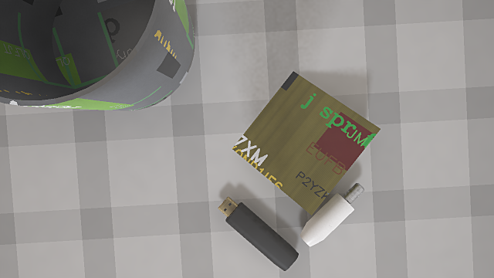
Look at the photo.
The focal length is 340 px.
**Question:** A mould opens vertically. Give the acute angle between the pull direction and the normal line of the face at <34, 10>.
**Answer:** Around 88°

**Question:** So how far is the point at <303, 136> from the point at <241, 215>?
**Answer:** Around 5.0cm

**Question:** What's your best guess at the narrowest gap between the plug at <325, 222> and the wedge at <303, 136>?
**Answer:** Around 0.5cm

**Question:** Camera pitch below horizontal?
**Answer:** Around 88°

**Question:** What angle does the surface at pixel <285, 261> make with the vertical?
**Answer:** Around 86°

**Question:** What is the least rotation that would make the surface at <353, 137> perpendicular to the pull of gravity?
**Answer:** Around 22°

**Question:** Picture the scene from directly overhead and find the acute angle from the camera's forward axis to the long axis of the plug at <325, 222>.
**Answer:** Around 50°

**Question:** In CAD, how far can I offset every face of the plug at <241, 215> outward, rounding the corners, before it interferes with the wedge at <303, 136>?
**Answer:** Around 1.8cm

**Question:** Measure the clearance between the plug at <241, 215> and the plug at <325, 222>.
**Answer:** Around 0.7cm

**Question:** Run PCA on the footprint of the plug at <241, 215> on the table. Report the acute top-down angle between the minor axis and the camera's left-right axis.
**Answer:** Around 44°

